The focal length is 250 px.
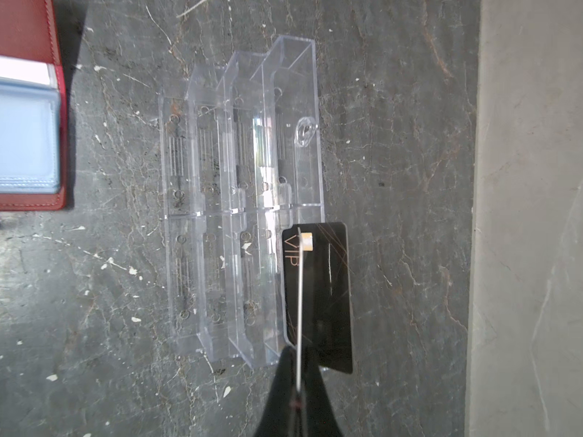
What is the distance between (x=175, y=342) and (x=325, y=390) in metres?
0.191

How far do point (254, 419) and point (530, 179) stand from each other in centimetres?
43.7

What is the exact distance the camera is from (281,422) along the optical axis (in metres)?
0.060

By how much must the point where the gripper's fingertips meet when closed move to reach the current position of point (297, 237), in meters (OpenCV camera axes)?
(0.002, -0.039, 0.061)

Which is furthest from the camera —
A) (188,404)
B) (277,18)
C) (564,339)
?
(564,339)

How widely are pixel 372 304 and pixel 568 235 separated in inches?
9.86

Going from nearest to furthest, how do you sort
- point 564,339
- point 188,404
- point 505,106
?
point 188,404
point 564,339
point 505,106

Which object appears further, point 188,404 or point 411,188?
point 411,188

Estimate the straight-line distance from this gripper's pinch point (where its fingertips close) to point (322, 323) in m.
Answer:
0.063

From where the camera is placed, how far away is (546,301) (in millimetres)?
300

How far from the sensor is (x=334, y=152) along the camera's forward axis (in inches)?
10.89

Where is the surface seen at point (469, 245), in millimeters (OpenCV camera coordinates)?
(262, 37, 354)

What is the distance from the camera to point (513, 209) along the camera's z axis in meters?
0.340

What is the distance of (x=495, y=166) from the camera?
366 millimetres

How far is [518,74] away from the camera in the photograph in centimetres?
34.8

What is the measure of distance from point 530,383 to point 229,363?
0.380 metres

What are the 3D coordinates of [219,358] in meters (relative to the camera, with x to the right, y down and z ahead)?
(-0.066, 0.121, 0.229)

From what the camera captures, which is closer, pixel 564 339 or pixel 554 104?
pixel 564 339

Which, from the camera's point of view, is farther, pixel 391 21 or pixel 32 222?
pixel 391 21

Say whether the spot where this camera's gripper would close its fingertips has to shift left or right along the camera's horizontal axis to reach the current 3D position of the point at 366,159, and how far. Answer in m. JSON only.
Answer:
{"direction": "right", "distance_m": 0.088}

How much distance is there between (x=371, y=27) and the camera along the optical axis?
299 mm

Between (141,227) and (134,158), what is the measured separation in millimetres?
54

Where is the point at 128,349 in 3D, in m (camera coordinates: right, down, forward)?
(-0.133, 0.100, 0.205)

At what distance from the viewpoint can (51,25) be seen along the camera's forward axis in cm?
18.5

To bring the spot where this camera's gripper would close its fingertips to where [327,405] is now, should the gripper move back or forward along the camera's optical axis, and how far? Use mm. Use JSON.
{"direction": "back", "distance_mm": 30}

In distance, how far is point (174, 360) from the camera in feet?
0.709

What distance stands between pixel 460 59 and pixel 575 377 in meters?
0.406
